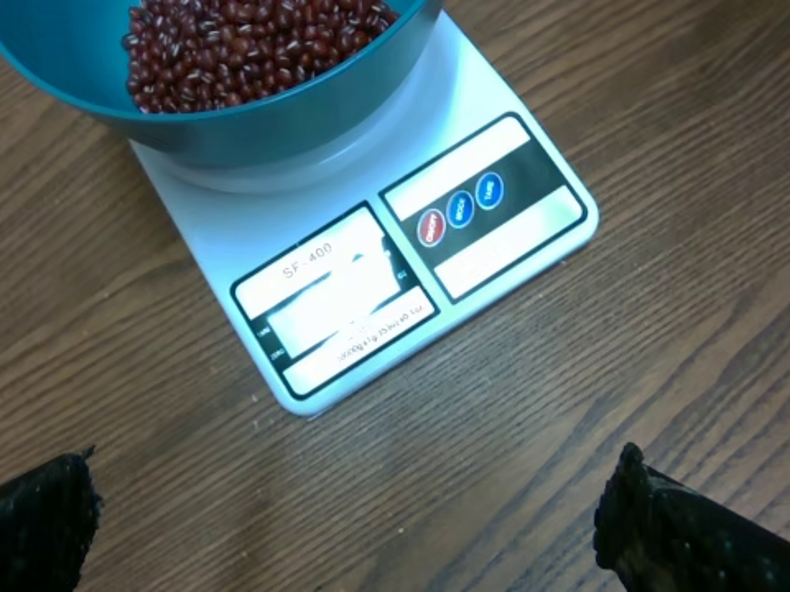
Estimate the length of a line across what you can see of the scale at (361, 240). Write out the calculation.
Physical size ~ 15.2 cm
Edge pixels: (210, 289), (522, 102)
Apparent size = sqrt((522 - 210)**2 + (289 - 102)**2) = 364 px
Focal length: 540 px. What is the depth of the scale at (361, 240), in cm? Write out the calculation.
Distance = focal length * physical size / apparent size = 540 * 15.2 / 364 = 22.5 cm
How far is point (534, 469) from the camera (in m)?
0.208
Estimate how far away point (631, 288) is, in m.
0.221
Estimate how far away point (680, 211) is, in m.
0.227
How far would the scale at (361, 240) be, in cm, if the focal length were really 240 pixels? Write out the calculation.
Distance = focal length * physical size / apparent size = 240 * 15.2 / 364 = 10.0 cm
